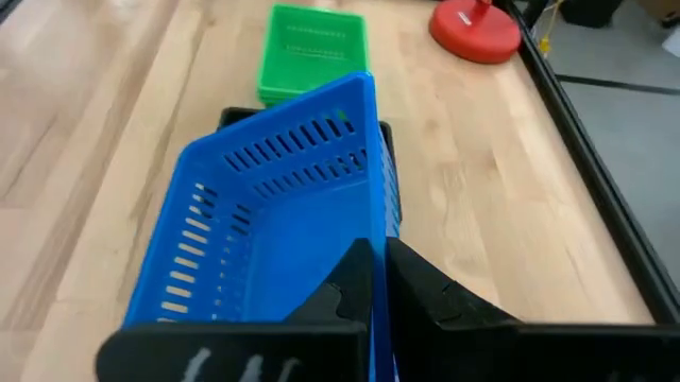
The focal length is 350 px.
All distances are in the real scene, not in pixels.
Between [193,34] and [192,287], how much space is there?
1.331 feet

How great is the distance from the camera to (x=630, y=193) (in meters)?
1.544

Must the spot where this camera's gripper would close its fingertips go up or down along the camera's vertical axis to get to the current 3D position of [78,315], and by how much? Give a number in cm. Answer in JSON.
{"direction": "down", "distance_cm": 7.5}

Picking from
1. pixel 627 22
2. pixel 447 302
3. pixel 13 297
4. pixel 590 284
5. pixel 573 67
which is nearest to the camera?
pixel 447 302

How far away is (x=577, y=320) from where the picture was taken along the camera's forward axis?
315 mm

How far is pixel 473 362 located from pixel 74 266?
32.9cm

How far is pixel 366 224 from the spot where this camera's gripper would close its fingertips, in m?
0.067

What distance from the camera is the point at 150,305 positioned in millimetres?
144

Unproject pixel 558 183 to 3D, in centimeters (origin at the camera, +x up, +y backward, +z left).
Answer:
(1.1, -40.7, -25.8)

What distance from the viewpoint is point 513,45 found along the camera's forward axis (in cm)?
51.7

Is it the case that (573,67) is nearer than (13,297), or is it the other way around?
(13,297)

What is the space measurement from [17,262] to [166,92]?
0.706 feet

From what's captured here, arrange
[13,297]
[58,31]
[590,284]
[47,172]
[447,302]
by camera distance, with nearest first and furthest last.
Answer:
[447,302]
[13,297]
[47,172]
[590,284]
[58,31]

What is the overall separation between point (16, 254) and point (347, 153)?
0.944 ft

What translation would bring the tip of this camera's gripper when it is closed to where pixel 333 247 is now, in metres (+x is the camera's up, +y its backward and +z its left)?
(-0.010, -0.069, 0.015)

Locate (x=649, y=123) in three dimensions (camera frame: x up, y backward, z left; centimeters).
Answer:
(37.4, -185.2, -167.5)

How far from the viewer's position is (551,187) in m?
0.402

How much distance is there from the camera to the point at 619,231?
36.8 centimetres

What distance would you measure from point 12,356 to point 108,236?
9.8cm

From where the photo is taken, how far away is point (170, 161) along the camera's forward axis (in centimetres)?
34.2

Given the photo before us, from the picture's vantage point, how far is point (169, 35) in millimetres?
445

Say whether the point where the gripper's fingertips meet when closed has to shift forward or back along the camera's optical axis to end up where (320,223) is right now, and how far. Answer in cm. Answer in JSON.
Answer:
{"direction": "forward", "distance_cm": 8.1}

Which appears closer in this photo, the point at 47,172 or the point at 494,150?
the point at 47,172

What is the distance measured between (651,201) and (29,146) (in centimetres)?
209.3

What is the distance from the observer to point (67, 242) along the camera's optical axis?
0.284 metres

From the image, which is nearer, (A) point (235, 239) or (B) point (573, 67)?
(A) point (235, 239)

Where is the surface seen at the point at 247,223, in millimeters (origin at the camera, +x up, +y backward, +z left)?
(-19, -206, 57)
